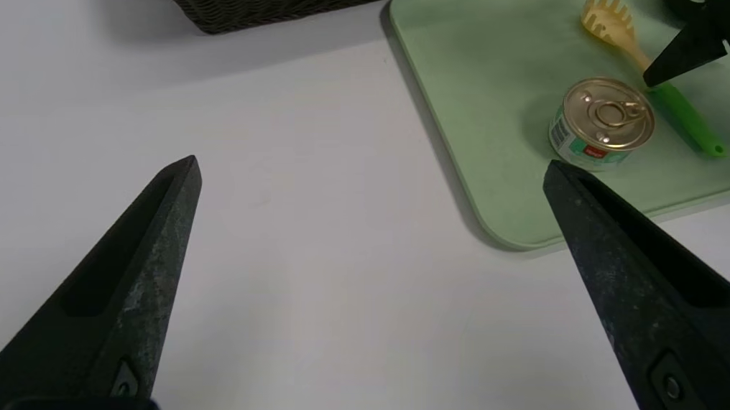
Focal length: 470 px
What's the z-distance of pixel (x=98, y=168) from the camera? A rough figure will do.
352 millimeters
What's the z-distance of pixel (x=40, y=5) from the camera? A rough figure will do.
424 millimeters
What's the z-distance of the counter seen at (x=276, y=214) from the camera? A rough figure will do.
341 millimeters
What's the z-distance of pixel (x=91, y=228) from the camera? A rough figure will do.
331 millimeters
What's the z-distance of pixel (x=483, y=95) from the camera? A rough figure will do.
394 millimeters
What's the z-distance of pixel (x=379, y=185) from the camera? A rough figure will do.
355 millimeters
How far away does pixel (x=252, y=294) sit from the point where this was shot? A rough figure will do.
315 millimeters
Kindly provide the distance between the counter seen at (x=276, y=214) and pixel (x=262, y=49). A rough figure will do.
164 millimeters
